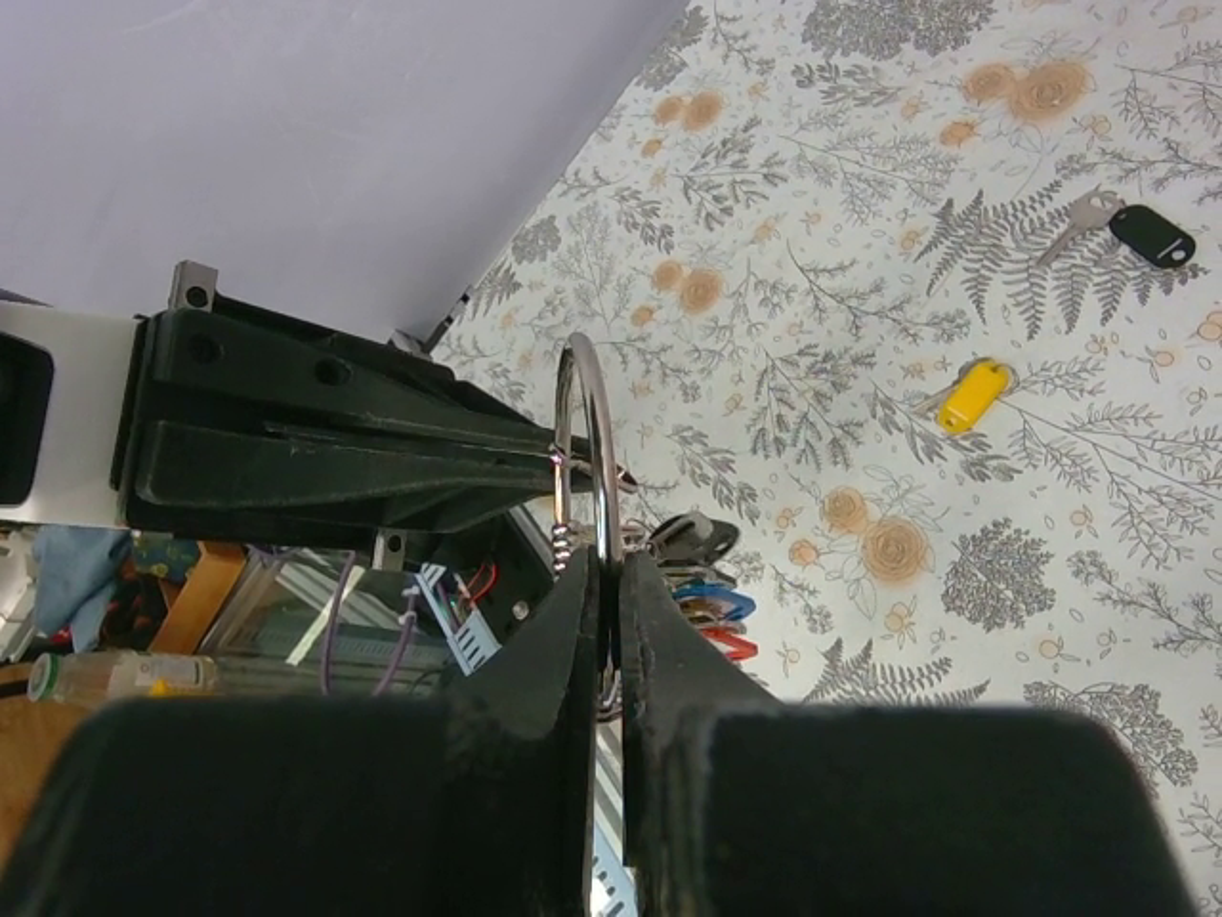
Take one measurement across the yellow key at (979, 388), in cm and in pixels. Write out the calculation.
Actual size ≈ 4.9 cm
Edge pixels: (944, 428), (1001, 364)
Size in pixels = sqrt((1001 - 944)^2 + (428 - 364)^2) = 86 px
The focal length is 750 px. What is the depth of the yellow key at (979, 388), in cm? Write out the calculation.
Distance = focal length * actual size / size in pixels = 750 * 4.9 / 86 = 42.7 cm
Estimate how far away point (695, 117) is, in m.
0.657
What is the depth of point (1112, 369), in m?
0.410
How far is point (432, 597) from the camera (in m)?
0.685
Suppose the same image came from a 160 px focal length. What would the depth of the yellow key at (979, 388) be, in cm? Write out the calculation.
Distance = focal length * actual size / size in pixels = 160 * 4.9 / 86 = 9.1 cm
